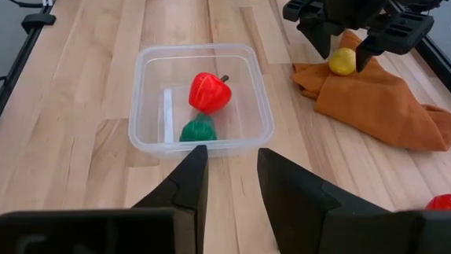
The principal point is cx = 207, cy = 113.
Report the 3D vector pointing from the gripper's fingertips to the lemon. Axes: x right, y down, z forward. Units: inches. Answer: [8.3, -4.2, 11.9]
